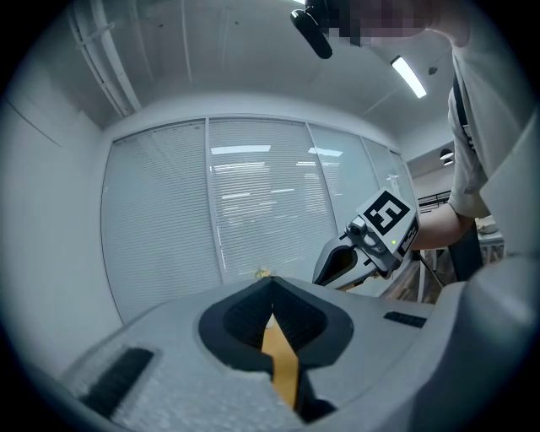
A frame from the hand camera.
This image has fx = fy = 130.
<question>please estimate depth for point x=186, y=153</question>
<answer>35.8 in</answer>
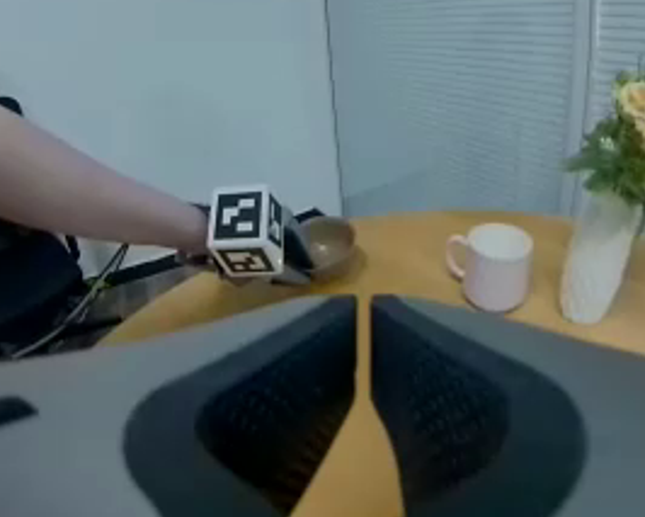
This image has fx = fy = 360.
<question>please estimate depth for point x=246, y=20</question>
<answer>50.2 in</answer>
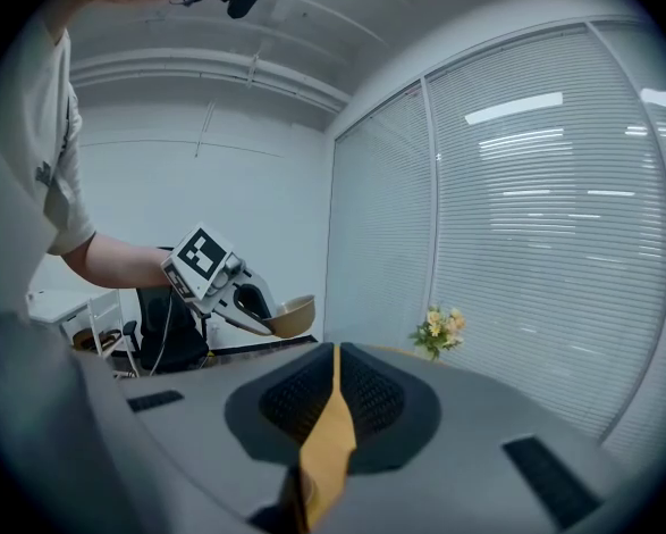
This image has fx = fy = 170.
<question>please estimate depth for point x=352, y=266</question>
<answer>55.4 in</answer>
